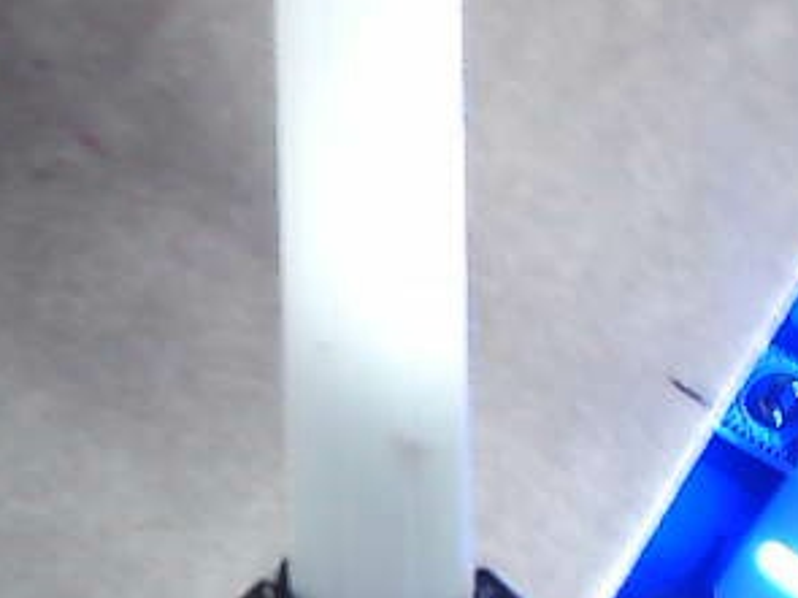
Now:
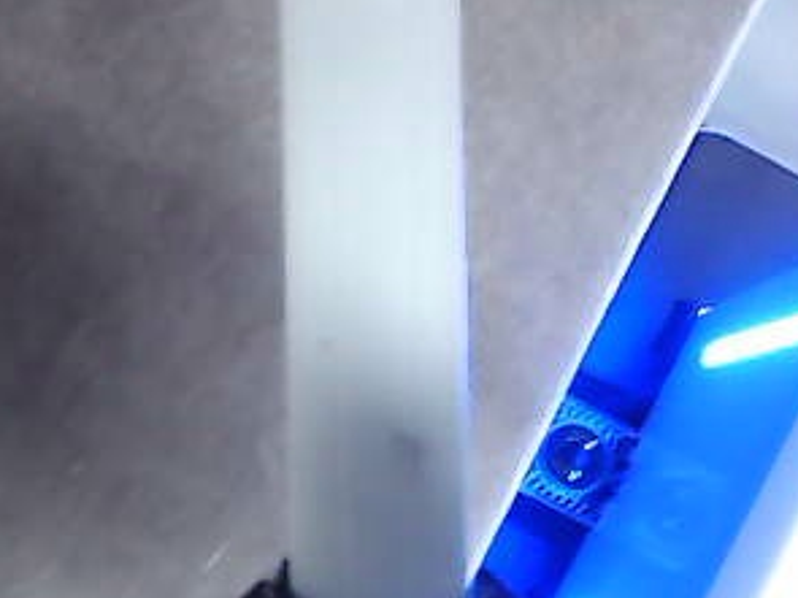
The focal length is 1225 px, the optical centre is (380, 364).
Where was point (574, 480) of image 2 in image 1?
[779, 425]
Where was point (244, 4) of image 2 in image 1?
out of view
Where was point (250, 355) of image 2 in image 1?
[630, 69]
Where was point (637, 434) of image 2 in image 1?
out of view
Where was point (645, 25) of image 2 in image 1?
out of view
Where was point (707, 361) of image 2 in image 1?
out of view
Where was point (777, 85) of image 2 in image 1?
out of view
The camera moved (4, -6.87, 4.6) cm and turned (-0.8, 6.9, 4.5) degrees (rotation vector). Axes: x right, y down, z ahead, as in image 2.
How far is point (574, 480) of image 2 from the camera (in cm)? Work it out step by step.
In image 1: (779, 425)
Lens distortion: small
Corrected for the turn = (779, 425) rotated by (0.8, -6.9, -4.5) degrees = (624, 381)
Shift in y = 381 - 480 = -99 px
Pixels from centre = 381 - 364 = 17 px
Depth = (focal length · move down - pixels from centre · move ahead) / shift = (1225 · (-6.87) - 17 · 4.6) / (-99) = (-8415.75 - 78.2) / (-99) = -8493.95 / (-99) = 85.8 cm
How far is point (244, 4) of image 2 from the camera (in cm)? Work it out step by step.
In image 1: out of view, so can't triangulate
Depth ≈ 22.4 cm
